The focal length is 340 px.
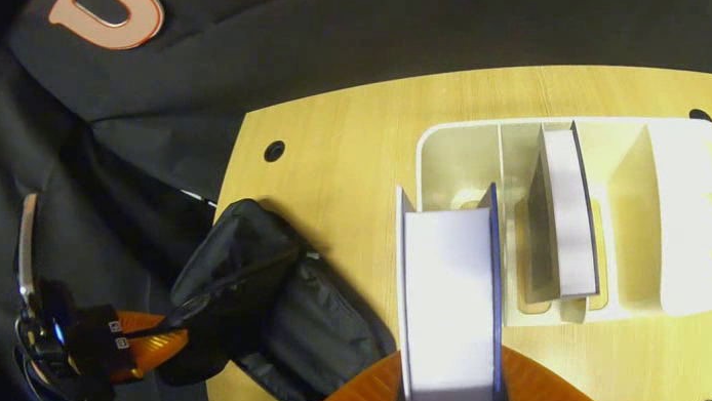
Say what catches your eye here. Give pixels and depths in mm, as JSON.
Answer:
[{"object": "book", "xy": [447, 326], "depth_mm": 112}, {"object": "bookshelf", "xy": [684, 212], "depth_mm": 207}]

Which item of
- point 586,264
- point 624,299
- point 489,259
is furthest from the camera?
point 624,299

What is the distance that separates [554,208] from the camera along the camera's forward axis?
0.211 m

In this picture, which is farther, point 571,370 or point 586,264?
point 571,370

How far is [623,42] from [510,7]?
8.43 inches

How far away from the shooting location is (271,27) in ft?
1.525

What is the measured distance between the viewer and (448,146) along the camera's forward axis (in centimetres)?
37.1

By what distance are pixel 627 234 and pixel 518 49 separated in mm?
385

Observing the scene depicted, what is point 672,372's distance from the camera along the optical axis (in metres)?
0.226

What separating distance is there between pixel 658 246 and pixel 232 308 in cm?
50.8

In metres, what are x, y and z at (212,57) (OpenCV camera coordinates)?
(-0.296, -0.304, 0.544)

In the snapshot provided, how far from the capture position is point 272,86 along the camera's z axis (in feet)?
2.182

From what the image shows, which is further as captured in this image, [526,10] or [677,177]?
[526,10]

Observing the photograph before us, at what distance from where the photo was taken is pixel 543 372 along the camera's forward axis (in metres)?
0.097

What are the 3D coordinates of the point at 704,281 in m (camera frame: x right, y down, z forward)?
(0.330, 0.091, 0.175)

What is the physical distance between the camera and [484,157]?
0.376 metres

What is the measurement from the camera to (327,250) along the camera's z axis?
0.552 m

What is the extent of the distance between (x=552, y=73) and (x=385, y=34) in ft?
1.018
